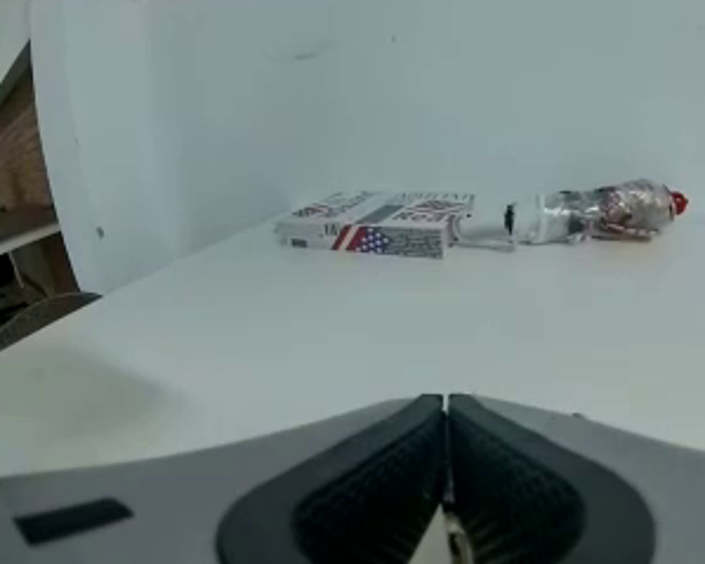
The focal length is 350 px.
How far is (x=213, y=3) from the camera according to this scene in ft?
2.019

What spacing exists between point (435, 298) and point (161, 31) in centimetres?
92.3

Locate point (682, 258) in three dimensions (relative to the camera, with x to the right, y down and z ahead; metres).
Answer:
(0.353, -0.013, 0.282)

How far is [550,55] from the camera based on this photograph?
1.183 feet

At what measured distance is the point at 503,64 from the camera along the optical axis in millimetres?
401

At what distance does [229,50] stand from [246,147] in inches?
7.99

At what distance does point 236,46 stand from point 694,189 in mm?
844

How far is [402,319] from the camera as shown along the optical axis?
1.010 ft

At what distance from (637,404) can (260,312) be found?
32.3 centimetres

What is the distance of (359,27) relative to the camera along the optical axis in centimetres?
48.5

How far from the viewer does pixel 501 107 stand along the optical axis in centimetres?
43.0

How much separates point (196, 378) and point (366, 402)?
0.452ft

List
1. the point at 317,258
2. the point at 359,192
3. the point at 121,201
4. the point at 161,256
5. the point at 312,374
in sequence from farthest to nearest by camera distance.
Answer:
the point at 161,256
the point at 121,201
the point at 359,192
the point at 317,258
the point at 312,374

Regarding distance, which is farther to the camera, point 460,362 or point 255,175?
point 255,175

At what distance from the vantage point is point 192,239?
38.65 inches

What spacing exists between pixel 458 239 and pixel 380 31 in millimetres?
352

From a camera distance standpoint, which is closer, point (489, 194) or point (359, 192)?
point (489, 194)

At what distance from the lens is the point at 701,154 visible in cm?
30.4

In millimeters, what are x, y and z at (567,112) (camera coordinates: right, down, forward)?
(282, -227, 383)

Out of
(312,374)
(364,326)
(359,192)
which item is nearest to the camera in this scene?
(312,374)

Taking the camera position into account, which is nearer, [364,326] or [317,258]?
[364,326]

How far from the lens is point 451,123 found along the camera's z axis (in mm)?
481

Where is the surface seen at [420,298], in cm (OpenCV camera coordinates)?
(6.3, 1.6, 33.2)
